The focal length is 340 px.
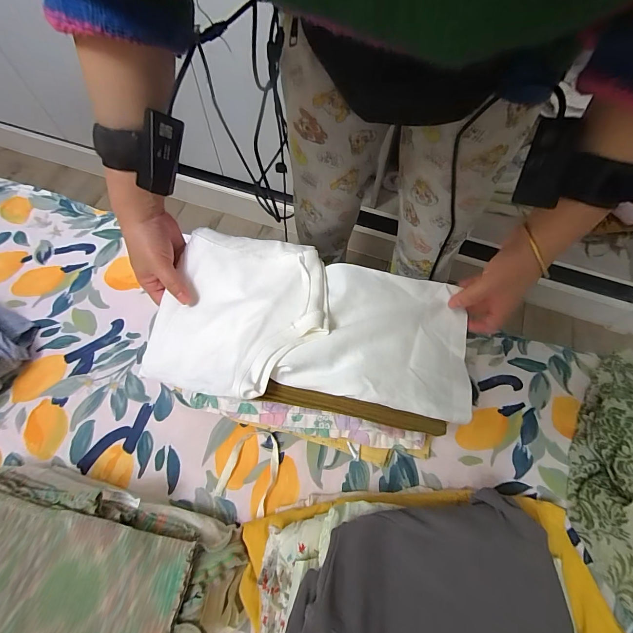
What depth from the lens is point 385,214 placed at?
3.482 ft

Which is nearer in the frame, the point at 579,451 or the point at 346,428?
the point at 346,428

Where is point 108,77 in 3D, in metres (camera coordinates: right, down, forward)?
(-0.187, -0.214, 0.305)

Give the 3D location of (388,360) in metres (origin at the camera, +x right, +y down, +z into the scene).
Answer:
(0.075, 0.046, 0.353)

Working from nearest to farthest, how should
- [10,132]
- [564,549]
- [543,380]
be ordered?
[564,549]
[543,380]
[10,132]

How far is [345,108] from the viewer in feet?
1.49

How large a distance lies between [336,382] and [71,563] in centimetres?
27.1

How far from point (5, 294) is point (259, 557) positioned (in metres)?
0.48

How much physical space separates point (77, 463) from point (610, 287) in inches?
54.56

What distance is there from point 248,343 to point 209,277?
0.11 m

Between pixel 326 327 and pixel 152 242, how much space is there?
0.692ft

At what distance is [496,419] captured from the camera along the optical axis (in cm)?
42.8

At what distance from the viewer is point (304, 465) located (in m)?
0.40

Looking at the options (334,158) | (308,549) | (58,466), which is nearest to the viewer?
(308,549)

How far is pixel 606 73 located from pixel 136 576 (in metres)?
0.54

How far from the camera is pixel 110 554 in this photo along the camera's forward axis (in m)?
0.29

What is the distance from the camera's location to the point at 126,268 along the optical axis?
0.50 metres

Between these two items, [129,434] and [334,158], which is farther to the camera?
[334,158]

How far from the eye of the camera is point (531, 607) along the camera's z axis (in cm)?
27.0

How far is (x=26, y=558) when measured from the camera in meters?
0.28

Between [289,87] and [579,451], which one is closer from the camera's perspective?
[579,451]

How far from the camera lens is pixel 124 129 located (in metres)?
0.33

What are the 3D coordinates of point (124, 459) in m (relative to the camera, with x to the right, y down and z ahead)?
(-0.224, 0.167, 0.397)
